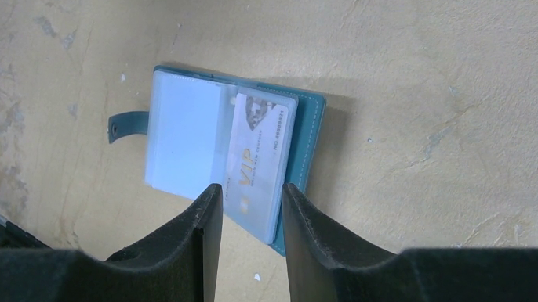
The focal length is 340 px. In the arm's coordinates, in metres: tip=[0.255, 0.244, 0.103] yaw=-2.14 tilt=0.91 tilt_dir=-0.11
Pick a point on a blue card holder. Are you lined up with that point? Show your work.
Blue card holder: pixel (187, 141)
Spot straight below the gripper: (303, 171)
Offset right in the picture ≈ -0.102 m
Offset up in the picture ≈ 0.013 m
Picture right, in the arm's axes = (cos(yaw), sin(yaw)) = (cos(-2.14), sin(-2.14)) = (-0.539, -0.842)
Picture up, in the arm's axes = (-sin(yaw), cos(yaw)) = (0.842, -0.539)
Move = offset right · picture right + offset up · picture up = -0.102 · (-0.539, -0.842) + 0.013 · (0.842, -0.539) = (0.066, 0.079) m
Goal = tip + move = (0.255, 0.244) + (0.066, 0.079) = (0.321, 0.323) m
Length of the move = √(0.066² + 0.079²) = 0.103 m
Lined up (within 0.02 m)? 0.103 ≥ 0.02, so no
